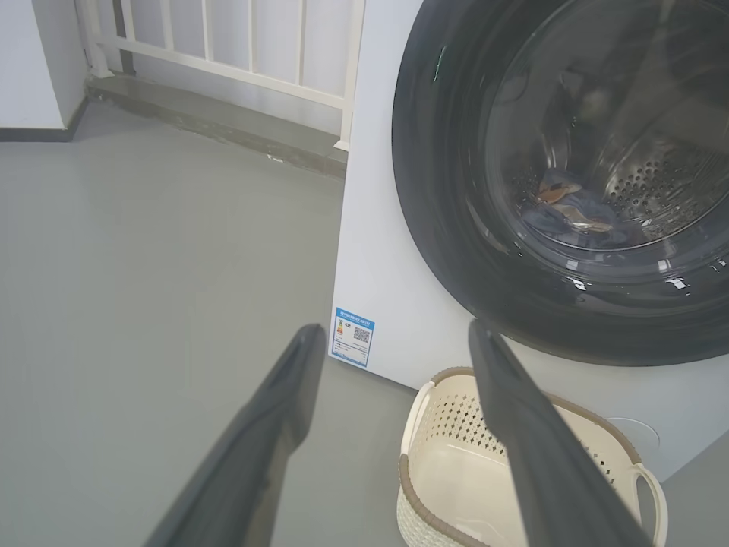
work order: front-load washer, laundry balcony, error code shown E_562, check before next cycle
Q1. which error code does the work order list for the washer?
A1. the work order lists error code E_562.

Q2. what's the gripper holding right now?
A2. nothing

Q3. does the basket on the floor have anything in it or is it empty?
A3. the basket looks empty.

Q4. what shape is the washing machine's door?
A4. it's round.

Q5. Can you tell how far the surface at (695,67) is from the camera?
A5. 27.9 cm

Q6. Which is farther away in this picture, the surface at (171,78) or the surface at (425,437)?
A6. the surface at (171,78)

